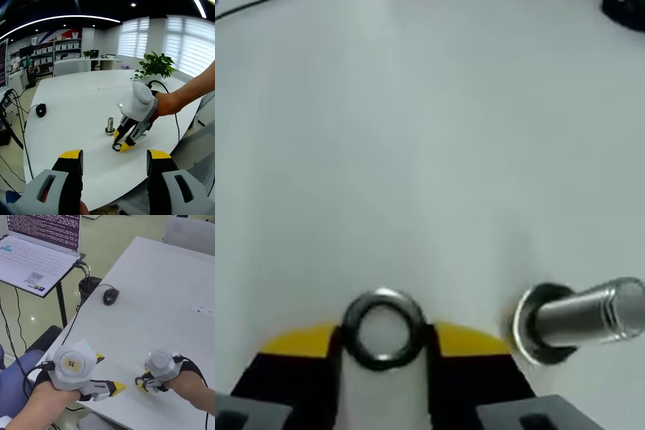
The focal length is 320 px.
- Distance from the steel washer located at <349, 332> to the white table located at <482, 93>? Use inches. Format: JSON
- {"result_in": 6.1}
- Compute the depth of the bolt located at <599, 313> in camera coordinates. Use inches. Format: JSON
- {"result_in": 3.2}
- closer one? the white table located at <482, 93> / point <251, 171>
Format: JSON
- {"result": "point <251, 171>"}
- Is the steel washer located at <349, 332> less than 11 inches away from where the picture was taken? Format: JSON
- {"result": true}
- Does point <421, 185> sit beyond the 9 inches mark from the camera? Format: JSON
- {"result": false}
